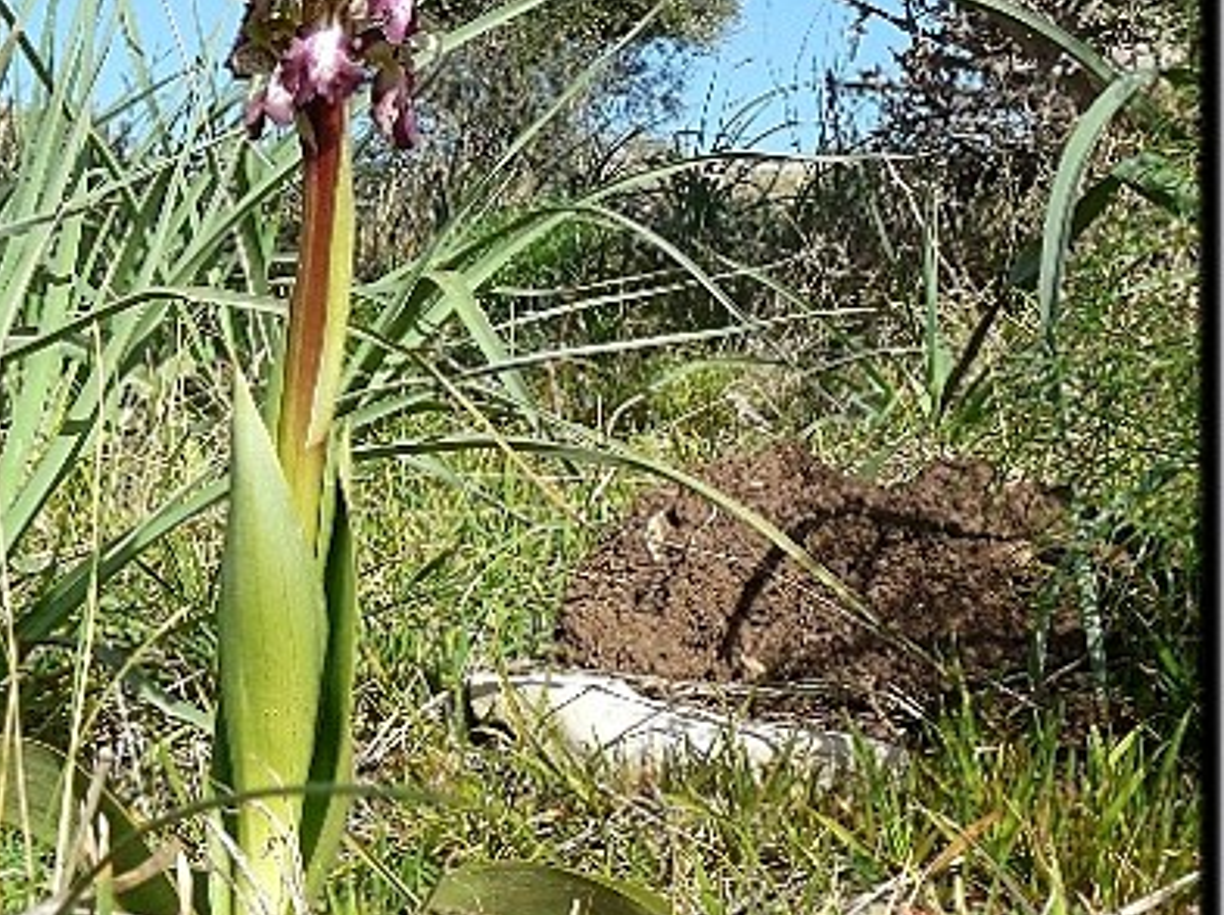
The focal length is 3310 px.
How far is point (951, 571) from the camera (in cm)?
150.7
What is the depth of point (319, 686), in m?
1.07
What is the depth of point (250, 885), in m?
1.06
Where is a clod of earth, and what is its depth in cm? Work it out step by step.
Location: (792, 624)
Edge pixels: (568, 599), (1048, 580)
Apparent size = √((1048 − 568)² + (599 − 580)²) = 480 px
Real size ≈ 22.0 cm
Depth = focal length × real size / apparent size = 3310 × 22.0 / 480 = 151.7 cm
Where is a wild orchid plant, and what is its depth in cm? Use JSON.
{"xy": [288, 483], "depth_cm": 107.5}
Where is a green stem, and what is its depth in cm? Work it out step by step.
Location: (319, 309)
Edge pixels: (313, 549), (331, 101)
Apparent size = √((331 − 313)² + (549 − 101)²) = 448 px
Real size ≈ 14.6 cm
Depth = focal length × real size / apparent size = 3310 × 14.6 / 448 = 107.9 cm
